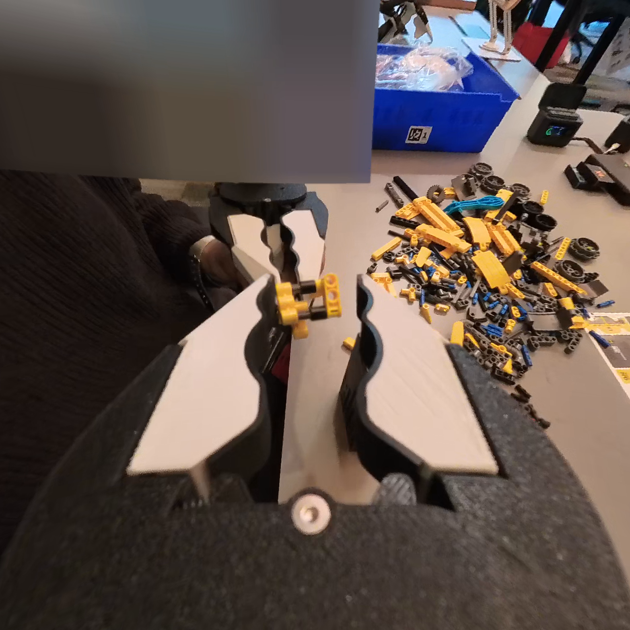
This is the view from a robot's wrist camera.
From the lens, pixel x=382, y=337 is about 0.10 m away.
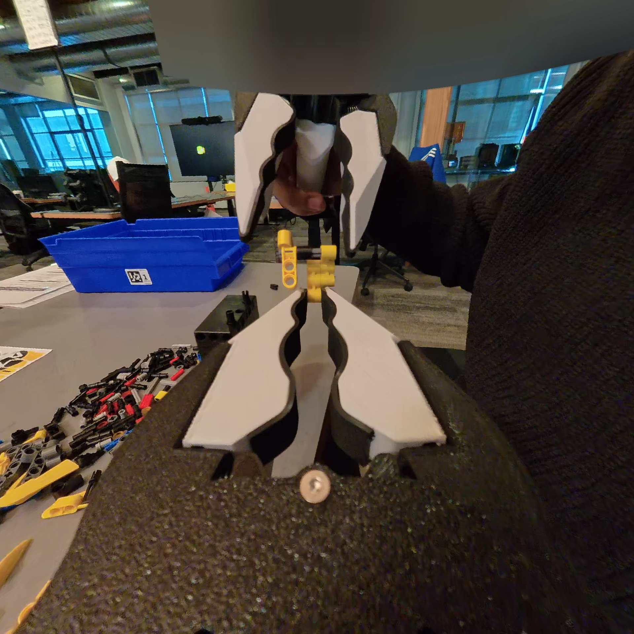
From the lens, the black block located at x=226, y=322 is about 0.17 m away.
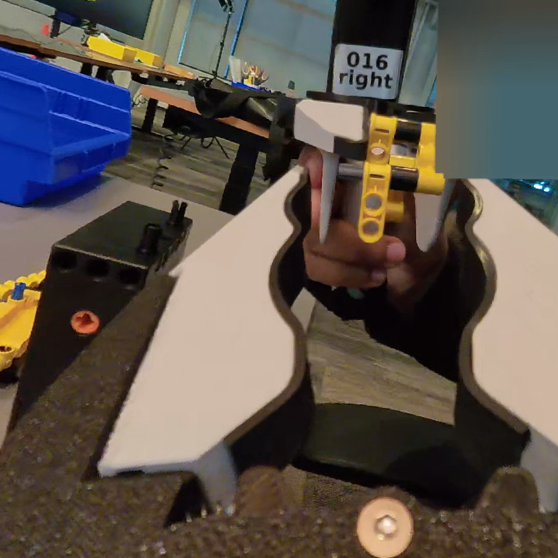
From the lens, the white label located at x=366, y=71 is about 0.27 m away.
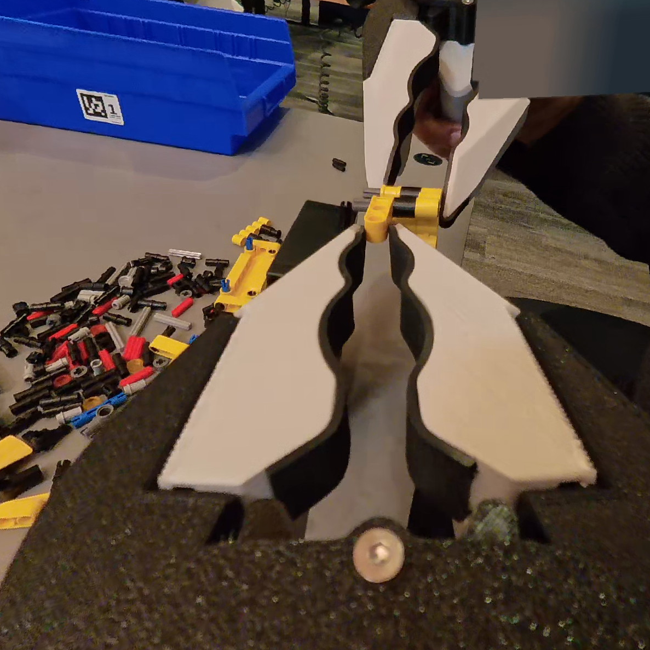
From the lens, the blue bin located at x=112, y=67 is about 0.41 m away.
